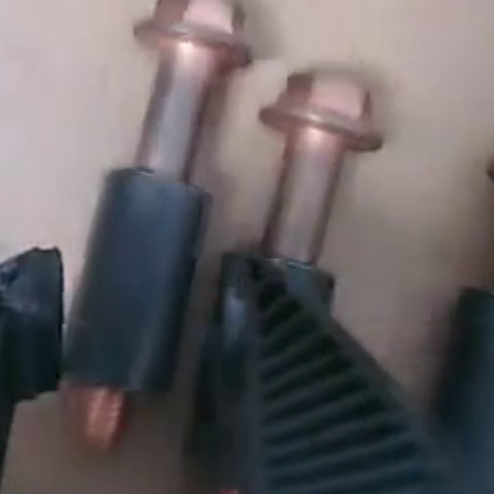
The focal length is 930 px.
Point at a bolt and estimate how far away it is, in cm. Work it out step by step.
Pixel: (321, 110)
Endpoints: (321, 71), (321, 247)
Span in the image = 247 - 71 = 176 px
Real span ≈ 2.9 cm
Depth = focal length × real span / span in the image = 930 × 2.9 / 176 = 15.3 cm
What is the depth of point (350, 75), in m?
0.173
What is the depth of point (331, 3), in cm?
17.5
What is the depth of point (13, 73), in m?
0.168
